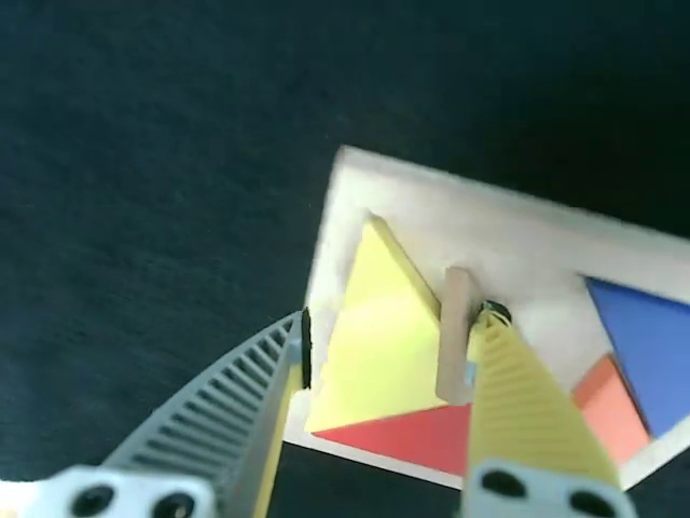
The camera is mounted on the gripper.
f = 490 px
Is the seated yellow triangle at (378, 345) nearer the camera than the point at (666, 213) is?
no
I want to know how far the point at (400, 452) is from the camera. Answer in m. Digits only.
0.176
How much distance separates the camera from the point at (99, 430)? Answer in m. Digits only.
0.216
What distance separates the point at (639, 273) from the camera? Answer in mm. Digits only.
107
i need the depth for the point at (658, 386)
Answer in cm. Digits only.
12.9
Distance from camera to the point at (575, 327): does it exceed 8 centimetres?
yes
